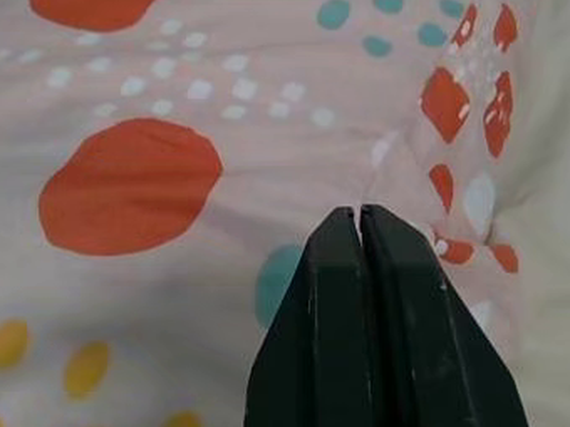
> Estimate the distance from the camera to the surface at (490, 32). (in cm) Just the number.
29.4
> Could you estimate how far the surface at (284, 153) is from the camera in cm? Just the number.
24.1
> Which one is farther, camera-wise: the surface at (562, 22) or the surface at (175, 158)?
surface at (562, 22)
